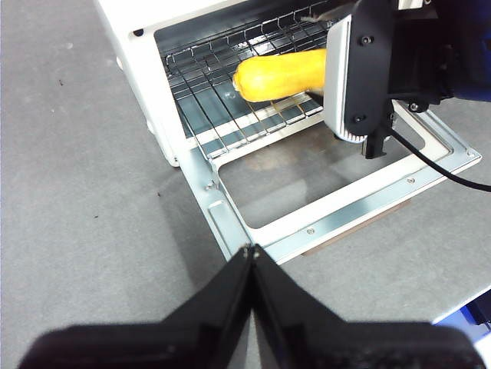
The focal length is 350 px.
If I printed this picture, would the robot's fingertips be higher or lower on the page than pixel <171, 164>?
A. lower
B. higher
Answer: A
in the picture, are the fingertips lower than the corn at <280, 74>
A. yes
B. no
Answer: A
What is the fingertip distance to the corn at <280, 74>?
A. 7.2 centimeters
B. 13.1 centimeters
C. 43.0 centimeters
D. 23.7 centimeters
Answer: D
